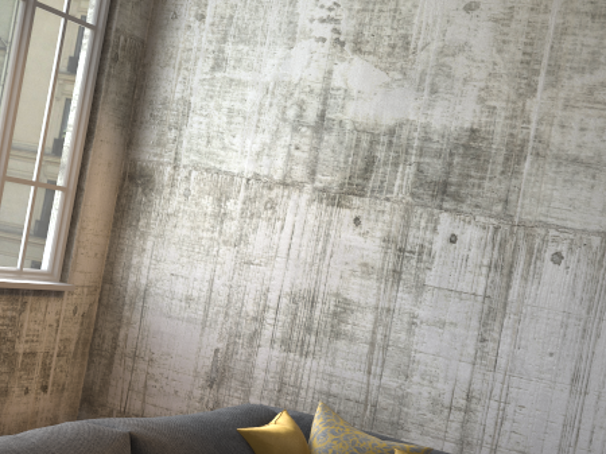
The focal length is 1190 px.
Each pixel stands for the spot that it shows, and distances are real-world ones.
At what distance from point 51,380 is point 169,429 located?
3.77 m

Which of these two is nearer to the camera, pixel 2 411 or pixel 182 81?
pixel 2 411

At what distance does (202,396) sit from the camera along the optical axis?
7614 mm

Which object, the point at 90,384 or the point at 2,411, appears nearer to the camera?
the point at 2,411

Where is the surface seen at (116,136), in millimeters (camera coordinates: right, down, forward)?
(-1234, -597, 7838)

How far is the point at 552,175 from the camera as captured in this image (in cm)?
691

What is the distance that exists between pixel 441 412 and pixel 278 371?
41.4 inches

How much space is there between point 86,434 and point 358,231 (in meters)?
3.89

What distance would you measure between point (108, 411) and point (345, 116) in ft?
8.22

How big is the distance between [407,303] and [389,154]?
904 mm

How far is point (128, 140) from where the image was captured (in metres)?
7.96

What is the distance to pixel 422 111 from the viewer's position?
7219mm

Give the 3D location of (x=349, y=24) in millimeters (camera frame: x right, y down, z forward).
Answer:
(278, -1238, 7436)

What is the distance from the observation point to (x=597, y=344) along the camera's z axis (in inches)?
266

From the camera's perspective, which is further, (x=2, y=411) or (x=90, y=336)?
(x=90, y=336)

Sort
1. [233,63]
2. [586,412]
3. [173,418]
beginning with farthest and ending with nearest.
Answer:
[233,63]
[586,412]
[173,418]

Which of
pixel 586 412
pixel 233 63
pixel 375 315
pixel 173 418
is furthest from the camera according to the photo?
pixel 233 63

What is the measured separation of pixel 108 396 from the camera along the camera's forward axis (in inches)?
310

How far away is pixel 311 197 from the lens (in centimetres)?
744

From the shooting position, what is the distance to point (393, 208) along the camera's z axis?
7237mm

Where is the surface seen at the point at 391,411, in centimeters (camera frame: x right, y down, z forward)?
(52, 110, 715)

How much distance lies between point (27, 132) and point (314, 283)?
77.7 inches

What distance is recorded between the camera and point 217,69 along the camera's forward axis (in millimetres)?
7753
